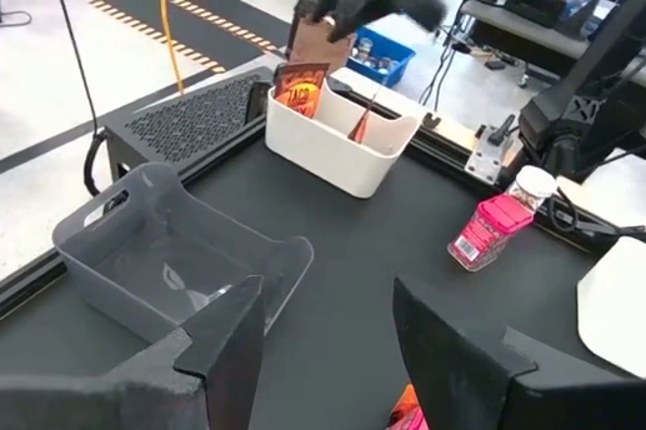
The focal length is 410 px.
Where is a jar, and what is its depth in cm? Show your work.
Pixel: (534, 186)
Endpoints: (516, 175), (548, 197)
Size in the image = √((548 - 516)² + (197 - 175)²) = 39 px
True size ≈ 4.5 cm
Depth = focal length · true size / size in the image = 410 · 4.5 / 39 = 47.3 cm
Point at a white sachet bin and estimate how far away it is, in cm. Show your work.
Pixel: (306, 139)
Endpoints: (267, 111), (395, 161)
Size in the image = √((395 - 267)² + (161 - 111)²) = 137 px
True size ≈ 18.3 cm
Depth = focal length · true size / size in the image = 410 · 18.3 / 137 = 54.8 cm
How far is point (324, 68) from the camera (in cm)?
55.2
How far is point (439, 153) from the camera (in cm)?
66.7
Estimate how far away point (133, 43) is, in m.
2.505
